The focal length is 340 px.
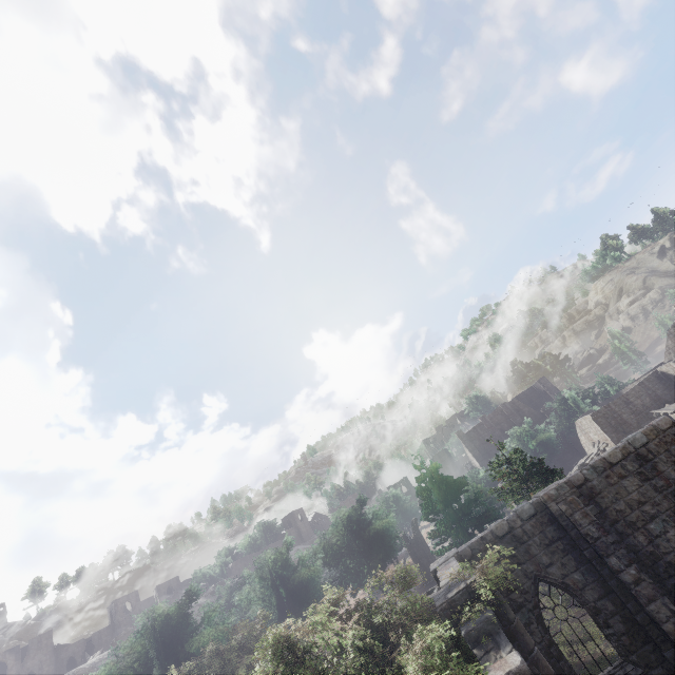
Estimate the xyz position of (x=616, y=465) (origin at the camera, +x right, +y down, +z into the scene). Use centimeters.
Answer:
(1064, 489, 1288)

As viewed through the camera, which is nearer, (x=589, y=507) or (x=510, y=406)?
(x=589, y=507)

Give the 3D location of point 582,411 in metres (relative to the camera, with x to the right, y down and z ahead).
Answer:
(35.47, 10.75, 48.81)

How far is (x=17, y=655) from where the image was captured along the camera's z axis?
73.0 m

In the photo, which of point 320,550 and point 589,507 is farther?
point 320,550

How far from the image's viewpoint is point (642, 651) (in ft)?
34.9

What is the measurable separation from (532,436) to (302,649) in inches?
2028

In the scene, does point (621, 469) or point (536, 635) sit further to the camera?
point (621, 469)

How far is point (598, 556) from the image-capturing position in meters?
11.6

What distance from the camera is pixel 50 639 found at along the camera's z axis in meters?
76.9

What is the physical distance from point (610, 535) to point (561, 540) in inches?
59.4

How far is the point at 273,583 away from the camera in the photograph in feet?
122

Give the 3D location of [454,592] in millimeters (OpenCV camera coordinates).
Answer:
(2930, 6403, 8484)

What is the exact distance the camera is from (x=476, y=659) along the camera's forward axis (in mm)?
7562

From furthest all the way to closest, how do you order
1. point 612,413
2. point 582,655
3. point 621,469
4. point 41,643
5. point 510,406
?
point 41,643
point 510,406
point 612,413
point 582,655
point 621,469

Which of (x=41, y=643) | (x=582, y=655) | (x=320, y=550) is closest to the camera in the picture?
(x=582, y=655)

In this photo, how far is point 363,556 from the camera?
128 feet

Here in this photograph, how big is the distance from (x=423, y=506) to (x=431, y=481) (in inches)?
113

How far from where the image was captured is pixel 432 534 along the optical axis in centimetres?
2802

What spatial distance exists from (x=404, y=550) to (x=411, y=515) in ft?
38.8

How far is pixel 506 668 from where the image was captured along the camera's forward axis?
6426 millimetres

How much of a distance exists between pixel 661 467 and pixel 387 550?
116ft

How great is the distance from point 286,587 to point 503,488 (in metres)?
29.6
